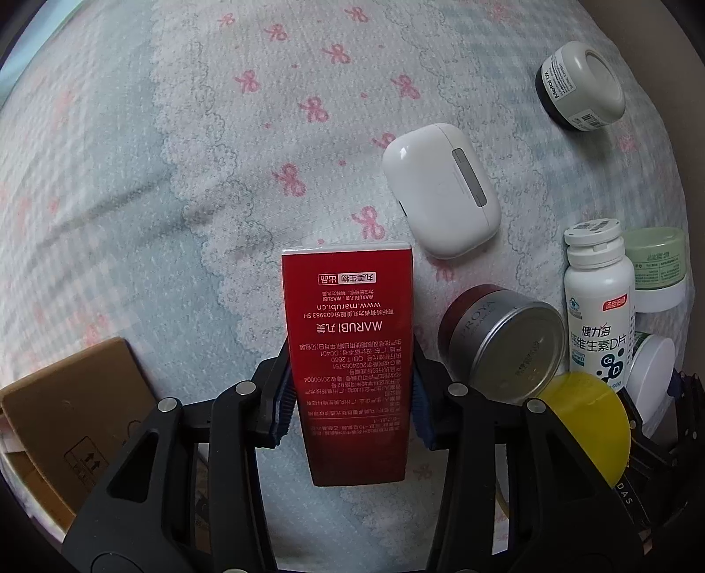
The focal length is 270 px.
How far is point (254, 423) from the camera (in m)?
0.066
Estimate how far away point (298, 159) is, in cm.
11.1
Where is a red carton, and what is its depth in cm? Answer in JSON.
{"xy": [348, 297], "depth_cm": 8.2}
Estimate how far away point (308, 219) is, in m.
0.115
